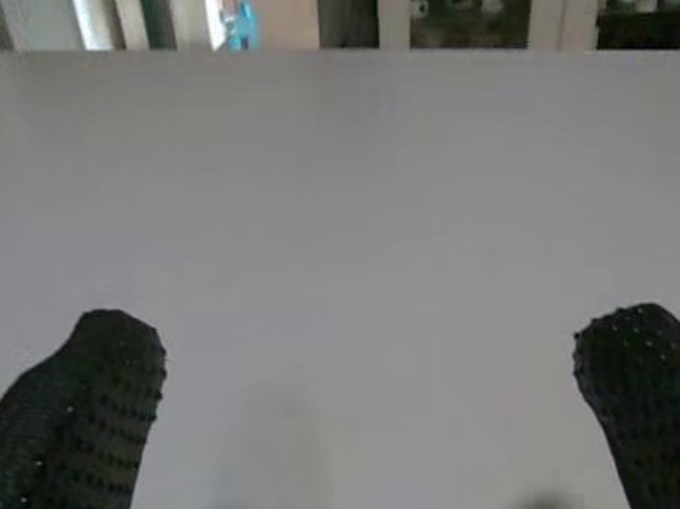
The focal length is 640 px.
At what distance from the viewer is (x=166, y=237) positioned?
286 millimetres

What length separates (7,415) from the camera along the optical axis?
0.07 meters

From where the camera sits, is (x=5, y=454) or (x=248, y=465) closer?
(x=5, y=454)

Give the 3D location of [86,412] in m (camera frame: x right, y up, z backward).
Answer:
(-0.028, -0.018, -0.070)

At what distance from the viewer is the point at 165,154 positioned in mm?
384

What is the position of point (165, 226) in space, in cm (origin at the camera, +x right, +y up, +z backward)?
(-8.2, 1.3, -29.6)

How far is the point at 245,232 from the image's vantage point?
0.28 meters

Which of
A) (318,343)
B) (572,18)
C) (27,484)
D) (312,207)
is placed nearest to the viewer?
(27,484)

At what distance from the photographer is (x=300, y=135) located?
39.7cm

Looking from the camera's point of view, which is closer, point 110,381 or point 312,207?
point 110,381

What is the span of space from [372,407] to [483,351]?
0.142ft

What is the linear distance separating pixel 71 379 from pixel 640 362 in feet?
0.24

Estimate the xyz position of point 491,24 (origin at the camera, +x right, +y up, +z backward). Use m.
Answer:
(0.295, 0.450, -1.270)

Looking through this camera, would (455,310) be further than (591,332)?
Yes

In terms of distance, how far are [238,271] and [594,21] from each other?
116.8 cm

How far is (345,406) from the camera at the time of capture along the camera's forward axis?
184 mm

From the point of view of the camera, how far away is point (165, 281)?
25.1 cm

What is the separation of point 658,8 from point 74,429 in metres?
1.42

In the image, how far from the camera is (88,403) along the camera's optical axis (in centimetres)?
7.1

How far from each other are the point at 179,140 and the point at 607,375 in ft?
1.16

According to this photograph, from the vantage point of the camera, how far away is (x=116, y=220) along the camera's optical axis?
30.5 cm

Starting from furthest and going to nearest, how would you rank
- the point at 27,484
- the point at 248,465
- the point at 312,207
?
the point at 312,207, the point at 248,465, the point at 27,484
